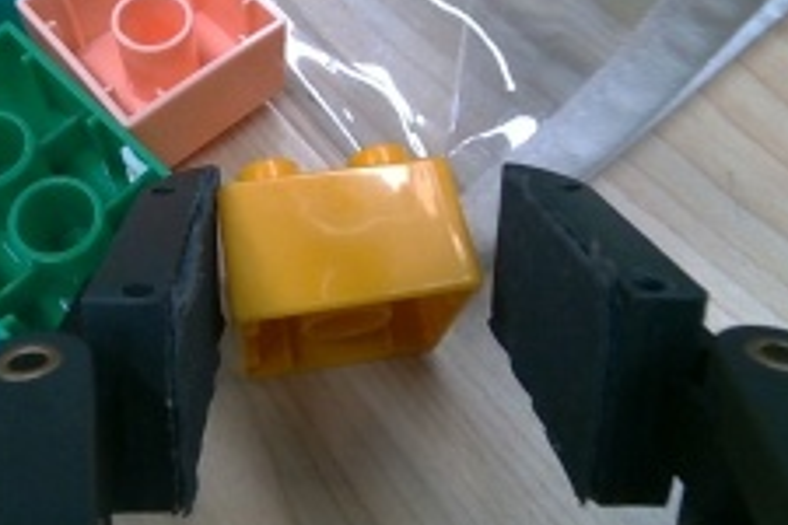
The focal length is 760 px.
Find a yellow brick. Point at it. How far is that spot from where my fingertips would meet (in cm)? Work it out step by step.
Where the fingertips would meet: at (356, 230), depth ≈ 11.2 cm
Yellow brick: at (351, 260), depth ≈ 8.5 cm
Forward = object depth - fingertip depth = 8.5 - 11.2 = -2.7 cm
Right of the fingertips ≈ -0.3 cm
Down from the fingertips ≈ 0.1 cm
Distance = sqrt(forward^2 + right^2 + down^2) = sqrt((-2.7)^2 + (-0.3)^2 + 0.1^2) = 2.7 cm
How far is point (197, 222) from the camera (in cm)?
8.4
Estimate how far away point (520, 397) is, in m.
0.12
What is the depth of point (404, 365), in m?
0.12
